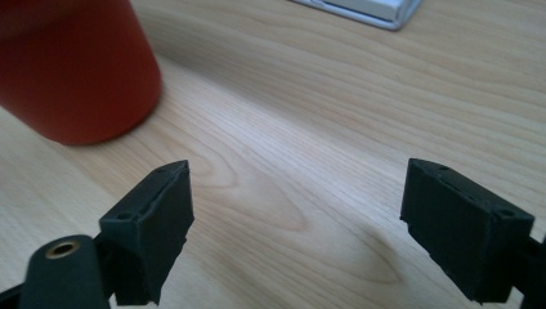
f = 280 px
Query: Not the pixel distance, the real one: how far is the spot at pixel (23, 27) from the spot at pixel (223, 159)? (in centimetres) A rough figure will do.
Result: 9 centimeters.
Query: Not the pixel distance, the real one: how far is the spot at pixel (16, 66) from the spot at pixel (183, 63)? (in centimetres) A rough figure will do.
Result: 9 centimeters.
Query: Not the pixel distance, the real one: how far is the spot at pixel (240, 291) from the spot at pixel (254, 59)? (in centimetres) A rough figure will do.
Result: 13 centimeters.
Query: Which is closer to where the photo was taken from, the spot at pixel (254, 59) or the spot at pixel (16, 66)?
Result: The spot at pixel (16, 66).
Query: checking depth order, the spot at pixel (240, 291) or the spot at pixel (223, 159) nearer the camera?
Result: The spot at pixel (240, 291).
